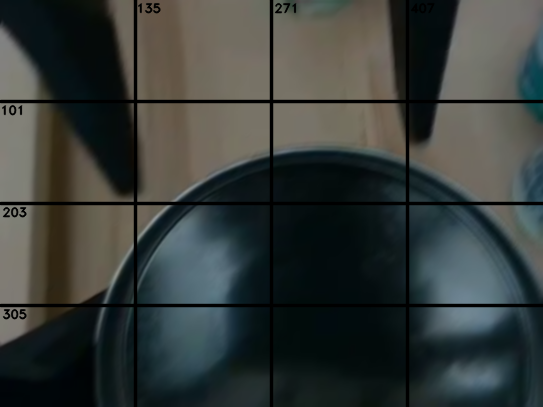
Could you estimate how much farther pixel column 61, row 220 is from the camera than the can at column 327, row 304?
216 mm.
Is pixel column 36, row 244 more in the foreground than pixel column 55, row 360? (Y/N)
N.
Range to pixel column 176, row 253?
67 mm.
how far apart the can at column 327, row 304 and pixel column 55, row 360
38 mm.
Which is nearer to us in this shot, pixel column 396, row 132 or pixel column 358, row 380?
Pixel column 358, row 380.
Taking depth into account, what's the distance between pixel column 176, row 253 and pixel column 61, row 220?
243 mm.
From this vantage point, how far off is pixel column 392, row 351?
62 mm.
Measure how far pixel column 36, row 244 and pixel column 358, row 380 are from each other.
219 mm.
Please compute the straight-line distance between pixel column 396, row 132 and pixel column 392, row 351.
199 mm.
